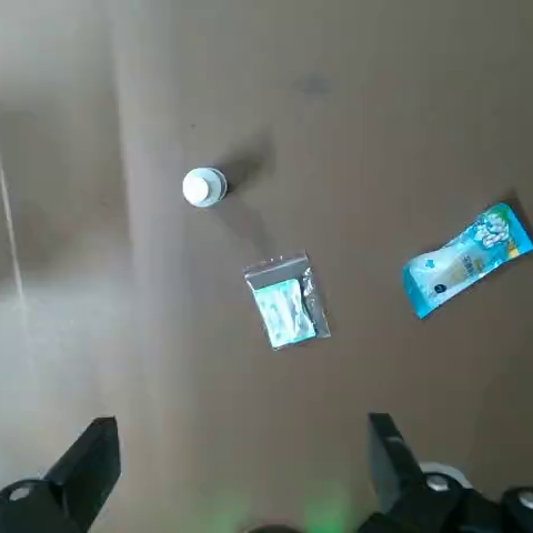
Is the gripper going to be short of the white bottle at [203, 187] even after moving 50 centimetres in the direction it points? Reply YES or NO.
NO.
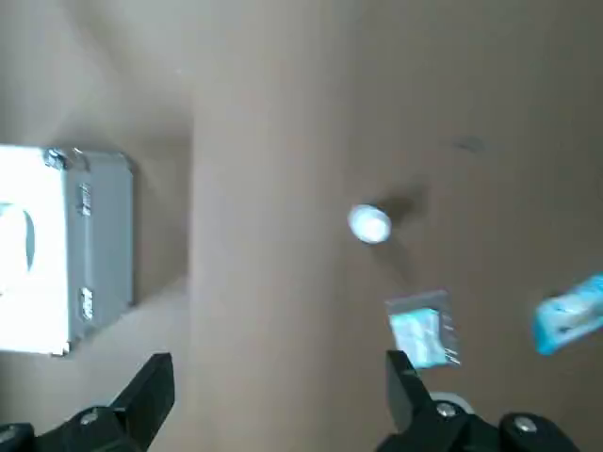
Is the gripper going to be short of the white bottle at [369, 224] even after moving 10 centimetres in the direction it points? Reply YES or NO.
YES.
